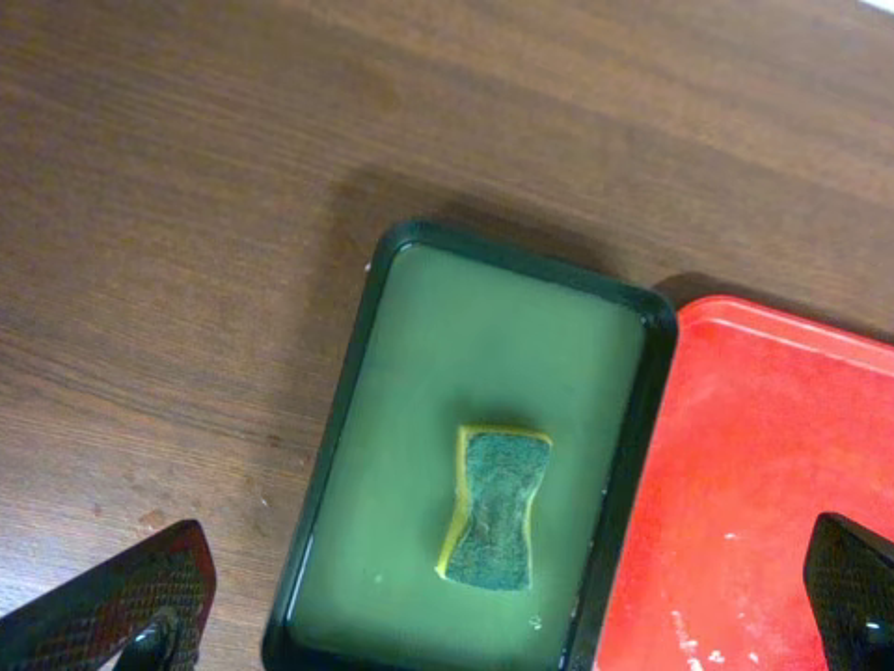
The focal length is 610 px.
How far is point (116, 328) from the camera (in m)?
0.357
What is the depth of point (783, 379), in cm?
42.4
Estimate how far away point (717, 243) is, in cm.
42.5
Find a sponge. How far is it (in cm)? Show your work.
Position in the image: (485, 560)
Edges: (481, 588), (506, 428)
Span in pixels = √((506 - 481)² + (588 - 428)²) = 162 px
True span ≈ 9.4 cm
Depth = focal length × true span / span in pixels = 610 × 9.4 / 162 = 35.4 cm
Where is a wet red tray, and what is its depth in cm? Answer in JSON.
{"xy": [816, 422], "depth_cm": 42.7}
